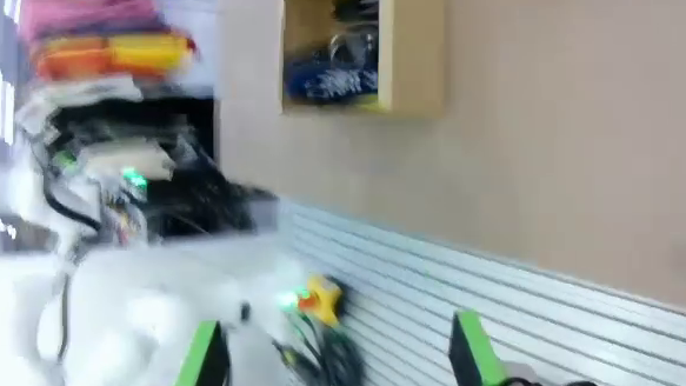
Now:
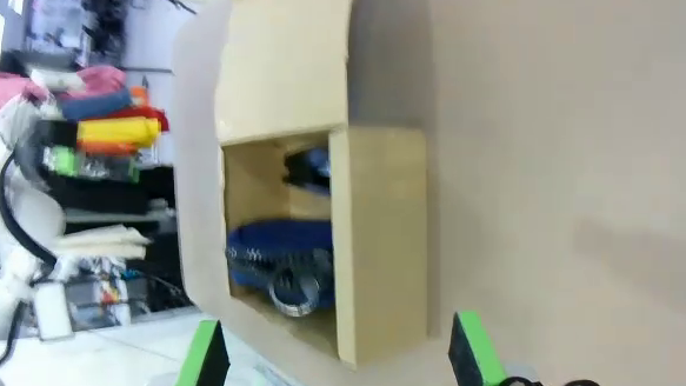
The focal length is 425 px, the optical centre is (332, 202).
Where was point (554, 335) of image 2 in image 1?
[537, 83]
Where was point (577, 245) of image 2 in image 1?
[544, 18]
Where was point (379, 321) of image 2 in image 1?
[410, 82]
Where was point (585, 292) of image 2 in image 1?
[553, 47]
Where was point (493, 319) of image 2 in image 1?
[493, 83]
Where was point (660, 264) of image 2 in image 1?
[599, 18]
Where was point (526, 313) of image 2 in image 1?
[515, 72]
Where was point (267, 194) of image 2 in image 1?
[317, 40]
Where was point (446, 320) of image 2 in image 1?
[458, 96]
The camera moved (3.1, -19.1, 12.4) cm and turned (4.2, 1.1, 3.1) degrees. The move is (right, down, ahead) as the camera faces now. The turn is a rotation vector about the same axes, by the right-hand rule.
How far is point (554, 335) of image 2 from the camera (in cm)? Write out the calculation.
Same point in image 1: (537, 83)
Lens distortion: too large to triangulate
Depth: about 25.7 cm
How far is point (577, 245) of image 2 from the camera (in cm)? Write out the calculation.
Same point in image 1: (544, 18)
Lens distortion: too large to triangulate
Depth: about 24.4 cm
